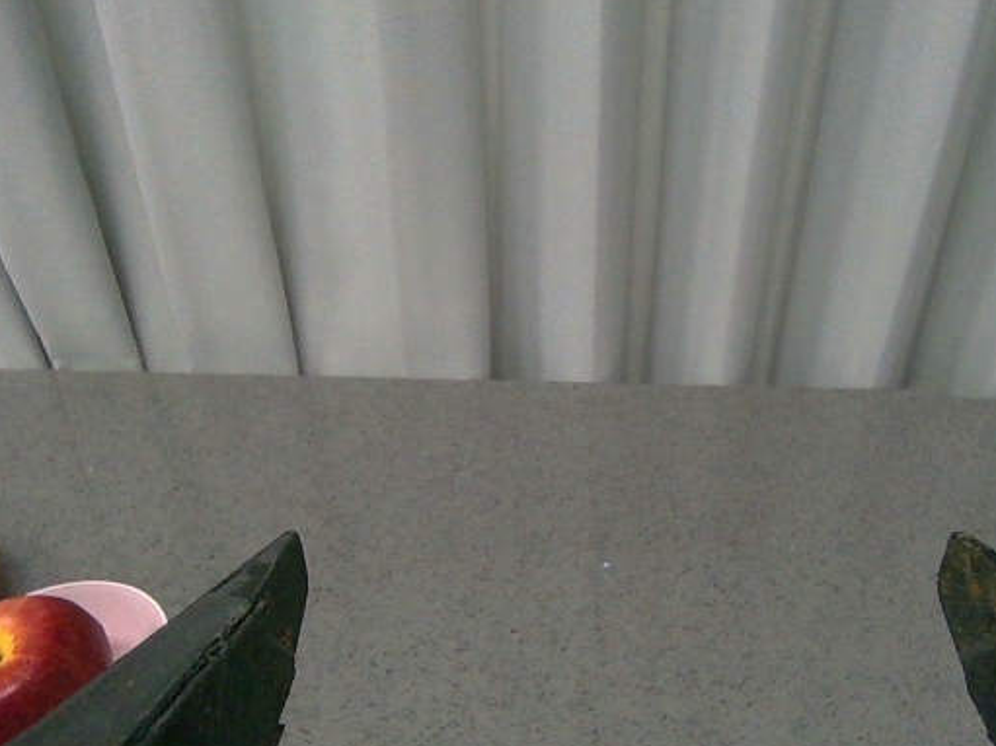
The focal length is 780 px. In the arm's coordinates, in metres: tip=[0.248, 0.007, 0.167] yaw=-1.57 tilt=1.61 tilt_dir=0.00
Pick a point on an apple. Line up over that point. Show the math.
Apple: pixel (10, 661)
Spot straight below the gripper: below the picture
Error right in the picture ≈ -0.238 m
Error up in the picture ≈ 0.154 m
Picture right, in the arm's axes = (cos(yaw), sin(yaw)) = (cos(-1.57), sin(-1.57)) = (0.001, -1.000)
Picture up, in the arm's axes = (-sin(yaw), cos(yaw)) = (1.000, 0.001)
Move = error right · picture right + error up · picture up = -0.238 · (0.001, -1.000) + 0.154 · (1.000, 0.001) = (0.154, 0.238) m
Goal = tip + move = (0.248, 0.007) + (0.154, 0.238) = (0.402, 0.245) m
Length of the move = √(0.154² + 0.238²) = 0.283 m
Lined up already (within 0.02 m)? 0.283 ≥ 0.02, so no
